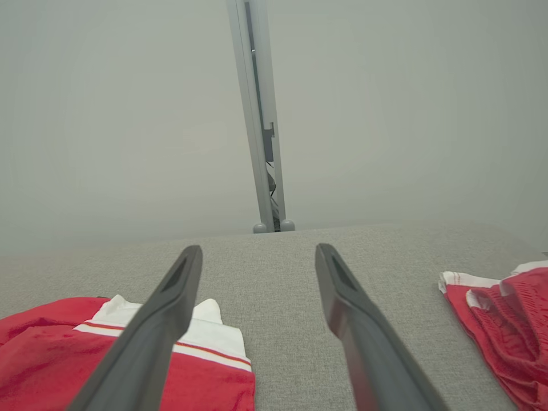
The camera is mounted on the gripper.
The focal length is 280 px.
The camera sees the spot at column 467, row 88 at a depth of 0.633 m.
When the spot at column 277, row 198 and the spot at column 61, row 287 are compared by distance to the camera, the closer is the spot at column 61, row 287.
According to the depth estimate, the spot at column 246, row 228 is 0.792 m from the camera.
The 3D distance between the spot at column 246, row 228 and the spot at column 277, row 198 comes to 0.122 m.
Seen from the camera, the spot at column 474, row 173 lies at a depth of 0.710 m.
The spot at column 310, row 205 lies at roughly 0.765 m from the camera.
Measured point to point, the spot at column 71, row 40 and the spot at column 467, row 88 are 0.855 m apart.
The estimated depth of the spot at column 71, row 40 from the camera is 0.595 m.
